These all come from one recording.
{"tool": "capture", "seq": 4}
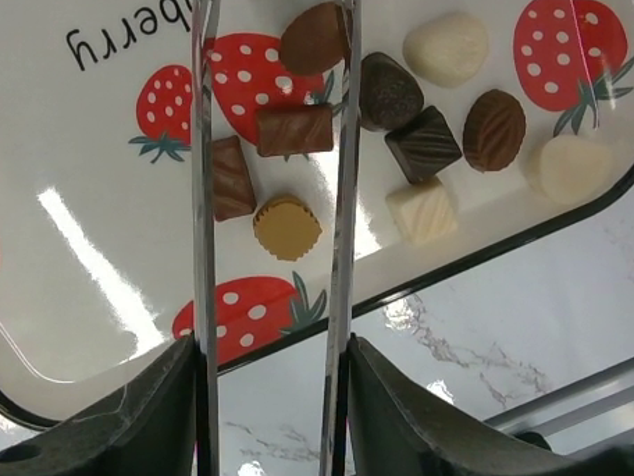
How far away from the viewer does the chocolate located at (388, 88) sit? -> approximately 24.0 centimetres
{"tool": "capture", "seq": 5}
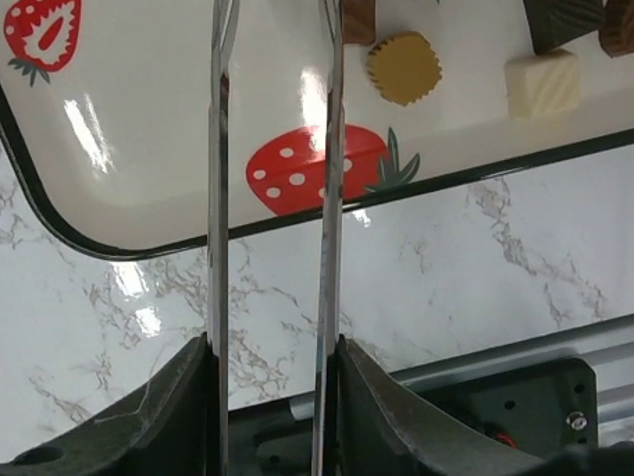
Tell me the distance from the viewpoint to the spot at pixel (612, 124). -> approximately 26.4 centimetres
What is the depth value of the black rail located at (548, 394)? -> approximately 31.9 centimetres
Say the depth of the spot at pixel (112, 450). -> approximately 7.0 centimetres
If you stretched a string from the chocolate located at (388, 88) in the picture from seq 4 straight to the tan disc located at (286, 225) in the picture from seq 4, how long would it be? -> approximately 7.4 centimetres
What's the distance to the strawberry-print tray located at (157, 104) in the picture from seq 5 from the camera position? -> approximately 24.8 centimetres
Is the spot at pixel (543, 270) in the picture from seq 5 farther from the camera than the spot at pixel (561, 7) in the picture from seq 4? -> yep
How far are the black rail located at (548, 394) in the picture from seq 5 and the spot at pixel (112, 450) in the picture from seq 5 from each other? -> approximately 30.3 centimetres
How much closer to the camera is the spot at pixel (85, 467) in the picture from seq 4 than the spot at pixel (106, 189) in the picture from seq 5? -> 19.9 centimetres
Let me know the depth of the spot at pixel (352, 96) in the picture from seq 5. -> approximately 25.5 centimetres
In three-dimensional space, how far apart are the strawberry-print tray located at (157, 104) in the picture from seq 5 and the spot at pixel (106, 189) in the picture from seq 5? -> approximately 4.8 centimetres
